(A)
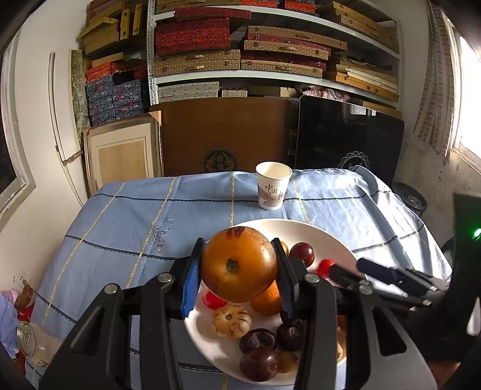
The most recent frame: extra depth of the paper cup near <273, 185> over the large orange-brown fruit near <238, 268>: 26 centimetres
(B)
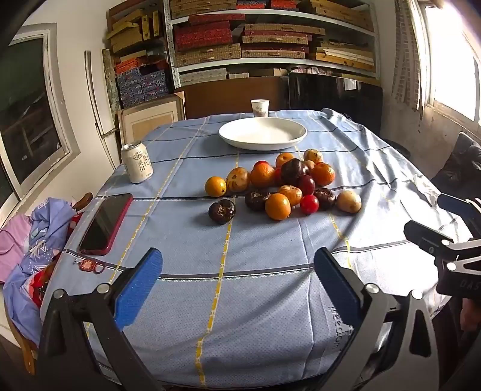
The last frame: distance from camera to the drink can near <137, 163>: 37 centimetres
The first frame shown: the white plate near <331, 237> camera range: 27 centimetres
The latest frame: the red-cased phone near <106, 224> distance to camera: 28 centimetres
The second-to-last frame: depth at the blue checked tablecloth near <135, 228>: 33 centimetres
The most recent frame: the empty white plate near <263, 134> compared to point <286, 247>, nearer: point <286, 247>
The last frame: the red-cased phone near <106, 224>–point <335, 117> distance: 88 centimetres
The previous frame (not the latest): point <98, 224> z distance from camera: 33 centimetres
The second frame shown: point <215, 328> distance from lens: 14 centimetres
